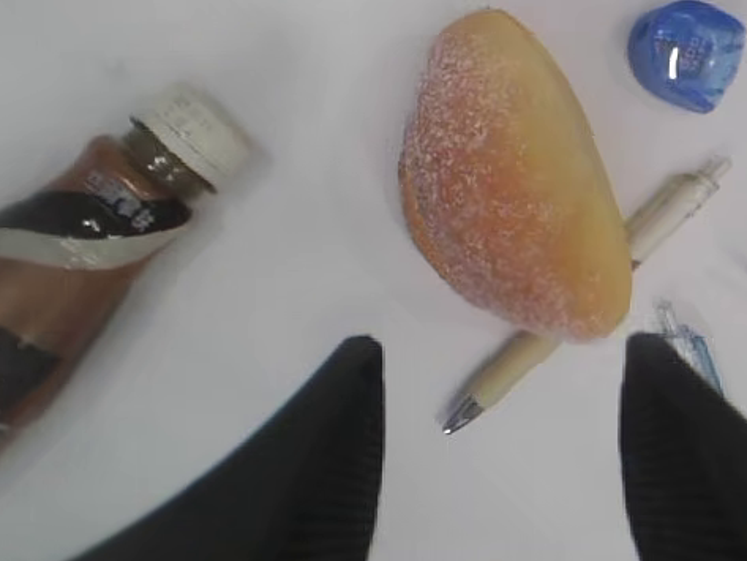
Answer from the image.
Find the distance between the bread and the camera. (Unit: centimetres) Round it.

22

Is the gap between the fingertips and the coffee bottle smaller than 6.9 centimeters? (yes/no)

No

